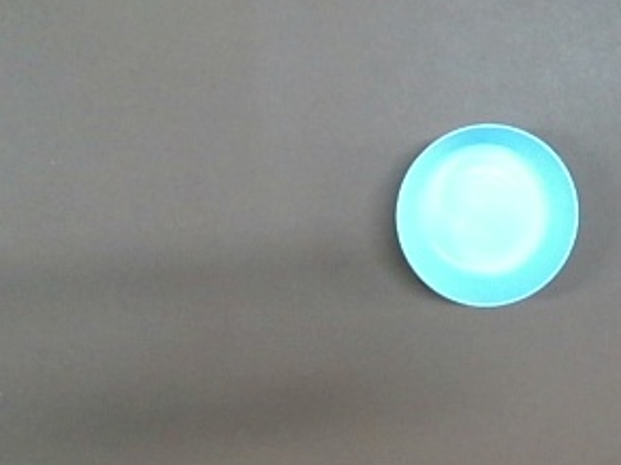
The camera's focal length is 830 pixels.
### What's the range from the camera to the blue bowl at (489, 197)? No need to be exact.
It's 0.58 m away.

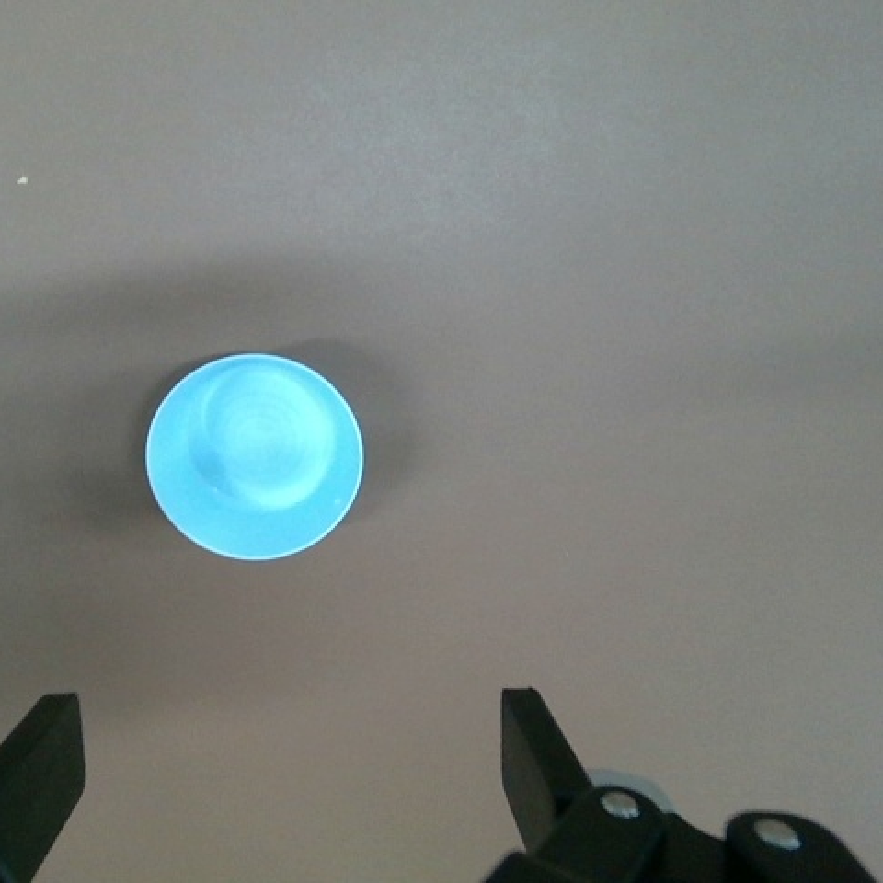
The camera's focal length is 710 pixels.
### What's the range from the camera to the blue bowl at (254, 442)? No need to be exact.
It's 0.44 m away.

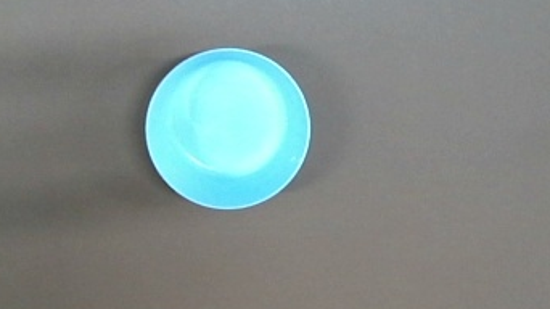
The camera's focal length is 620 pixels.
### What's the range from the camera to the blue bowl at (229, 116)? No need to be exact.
It's 0.49 m away.

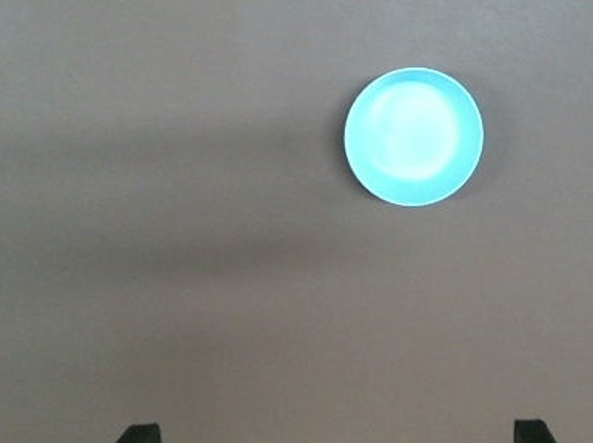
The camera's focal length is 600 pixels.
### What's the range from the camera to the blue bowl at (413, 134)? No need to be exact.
It's 0.56 m away.

